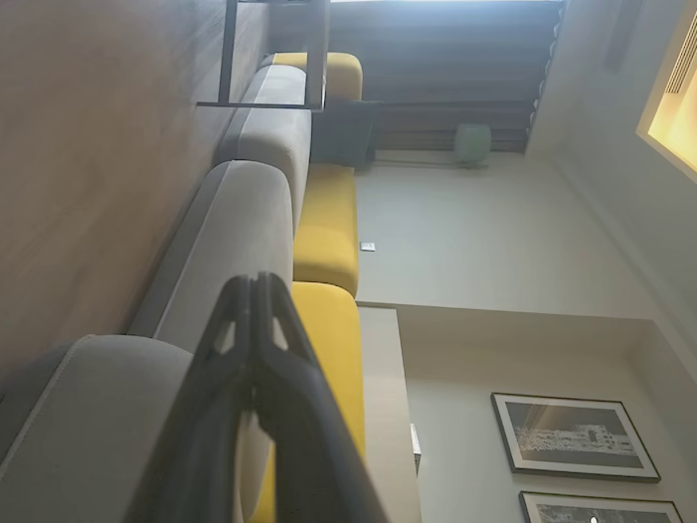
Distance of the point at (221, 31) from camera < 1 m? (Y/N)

N

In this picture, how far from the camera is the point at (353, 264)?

The depth is 2.32 m.

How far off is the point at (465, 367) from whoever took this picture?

Somewhere near 3.10 m.

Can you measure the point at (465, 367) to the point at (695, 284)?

Somewhere around 1.31 m.

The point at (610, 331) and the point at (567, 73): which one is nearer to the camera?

The point at (610, 331).

